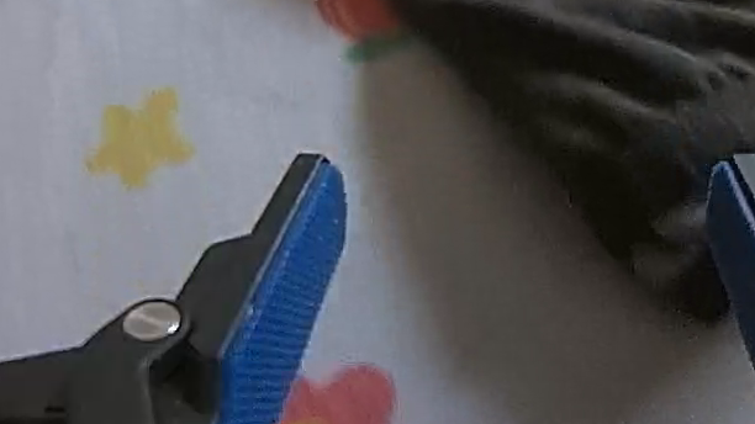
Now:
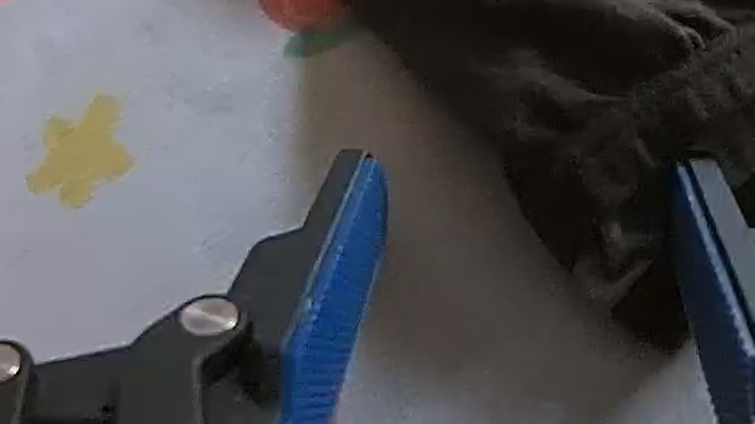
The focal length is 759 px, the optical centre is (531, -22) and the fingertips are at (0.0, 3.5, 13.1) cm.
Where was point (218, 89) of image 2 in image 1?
[281, 87]
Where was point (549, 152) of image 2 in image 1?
[603, 163]
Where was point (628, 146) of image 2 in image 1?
[677, 162]
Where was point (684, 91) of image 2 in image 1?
[726, 117]
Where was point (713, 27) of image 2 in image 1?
[745, 62]
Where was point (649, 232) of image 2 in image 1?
[697, 240]
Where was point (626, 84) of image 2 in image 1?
[673, 107]
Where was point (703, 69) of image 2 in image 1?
[741, 100]
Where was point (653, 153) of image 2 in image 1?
[700, 170]
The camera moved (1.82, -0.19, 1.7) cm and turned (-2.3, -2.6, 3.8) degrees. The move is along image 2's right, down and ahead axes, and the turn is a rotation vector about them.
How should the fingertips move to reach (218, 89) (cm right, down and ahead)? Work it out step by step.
Match in image 1: (281, 87)
Lens distortion: too large to triangulate
Estimated depth ≈ 14.8 cm
Right of the camera ≈ -6.5 cm
Down from the camera ≈ 2.3 cm
From the fingertips = (right, down, depth) - fingertips = (-6.5, 2.3, 14.8) - (0.0, 3.5, 13.1) = (-6.5, -1.2, 1.7) cm
Between the fingers? no
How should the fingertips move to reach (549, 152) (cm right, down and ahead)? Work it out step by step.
Match in image 1: (603, 163)
Lens distortion: small
Corrected for the turn = (603, 163) rotated by (2.3, 2.6, -3.8) degrees = (648, 126)
Shift in x = 648 - 549 = 99 px
Pixels from centre = 648 - 531 = 117 px
Depth = (focal length · move right - pixels from centre · move ahead) / shift = (759 · 1.82 - 117 · 1.7) / 99 = (1381.38 - 198.9) / 99 = 1182.48 / 99 = 11.9 cm
Right of the camera = (x - centre x) · depth / focal length = (549 - 531) · 11.9 / 759 = 0.3 cm
Down from the camera = (y - centre y) · depth / focal length = (152 - (-22)) · 11.9 / 759 = 2.7 cm
From the fingertips = (right, down, depth) - fingertips = (0.3, 2.7, 11.9) - (0.0, 3.5, 13.1) = (0.3, -0.8, -1.2) cm
Between the fingers? yes
